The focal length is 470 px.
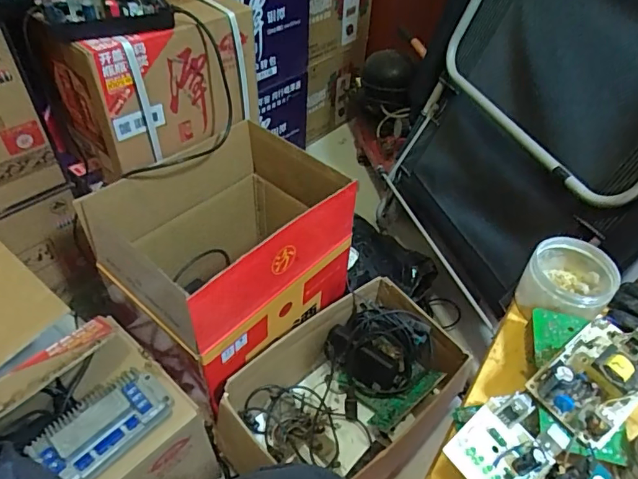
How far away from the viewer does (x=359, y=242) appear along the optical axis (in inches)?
49.51

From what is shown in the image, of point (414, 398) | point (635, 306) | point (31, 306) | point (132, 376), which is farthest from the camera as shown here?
point (414, 398)

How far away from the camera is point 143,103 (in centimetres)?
78.8

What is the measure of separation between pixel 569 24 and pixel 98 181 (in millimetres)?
911

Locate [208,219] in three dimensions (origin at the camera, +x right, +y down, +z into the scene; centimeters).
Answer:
(-23.2, -4.1, 102.5)

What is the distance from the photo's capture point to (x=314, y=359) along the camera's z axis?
3.186ft

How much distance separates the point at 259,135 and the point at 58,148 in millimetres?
361

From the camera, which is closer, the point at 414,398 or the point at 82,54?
the point at 82,54

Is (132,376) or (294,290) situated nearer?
(132,376)

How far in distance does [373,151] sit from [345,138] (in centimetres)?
26.0

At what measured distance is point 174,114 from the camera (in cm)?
84.3

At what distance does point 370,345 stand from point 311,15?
88.1 cm

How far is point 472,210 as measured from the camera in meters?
0.921

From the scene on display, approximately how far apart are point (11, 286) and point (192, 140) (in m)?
0.381

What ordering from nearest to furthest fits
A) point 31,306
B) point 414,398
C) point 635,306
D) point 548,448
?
point 548,448 → point 635,306 → point 31,306 → point 414,398

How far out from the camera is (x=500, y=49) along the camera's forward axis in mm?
924

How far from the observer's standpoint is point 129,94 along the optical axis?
76.1cm

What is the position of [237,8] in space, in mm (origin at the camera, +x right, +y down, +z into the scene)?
(-136, -390, 815)

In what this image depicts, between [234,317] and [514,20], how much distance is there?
745 mm

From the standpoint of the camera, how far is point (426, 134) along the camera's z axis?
3.432 feet

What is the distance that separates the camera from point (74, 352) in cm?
66.9

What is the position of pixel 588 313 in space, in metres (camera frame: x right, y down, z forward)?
(0.260, 0.071, 0.443)

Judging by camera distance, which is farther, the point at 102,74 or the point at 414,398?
the point at 414,398
